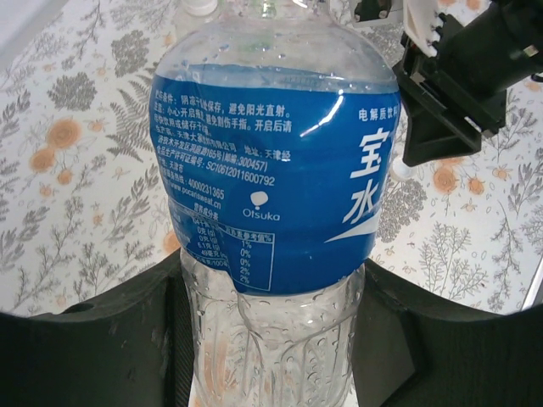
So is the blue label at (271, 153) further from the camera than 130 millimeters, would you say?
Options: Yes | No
No
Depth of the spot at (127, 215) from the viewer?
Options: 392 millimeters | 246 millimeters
392 millimeters
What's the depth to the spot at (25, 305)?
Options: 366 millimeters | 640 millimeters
366 millimeters
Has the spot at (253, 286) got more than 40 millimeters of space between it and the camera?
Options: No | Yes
Yes
